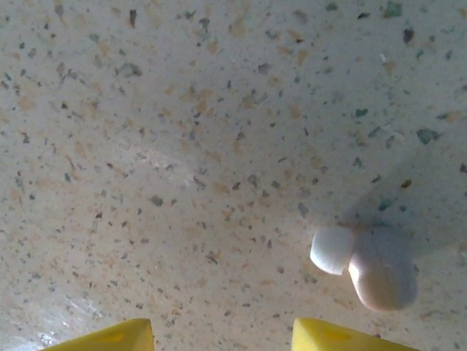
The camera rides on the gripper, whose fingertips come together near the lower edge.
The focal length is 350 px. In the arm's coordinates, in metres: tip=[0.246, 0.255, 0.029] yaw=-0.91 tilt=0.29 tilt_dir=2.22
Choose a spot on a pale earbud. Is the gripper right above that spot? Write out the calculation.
Pale earbud: at (375, 256)
Spot straight below the gripper: (239, 288)
Offset right in the image ≈ 0.036 m
Offset up in the image ≈ 0.020 m
Image right, in the arm's axes = (cos(yaw), sin(yaw)) = (cos(-0.91), sin(-0.91)) = (0.614, -0.790)
Image up, in the arm's axes = (-sin(yaw), cos(yaw)) = (0.790, 0.614)
Move = offset right × image right + offset up × image up = 0.036 × (0.614, -0.790) + 0.020 × (0.790, 0.614) = (0.038, -0.016) m
Goal = tip + move = (0.246, 0.255) + (0.038, -0.016) = (0.284, 0.239) m
Length of the move = √(0.038² + (-0.016)²) = 0.041 m
Lined up (within 0.02 m)? 0.041 ≥ 0.02, so no
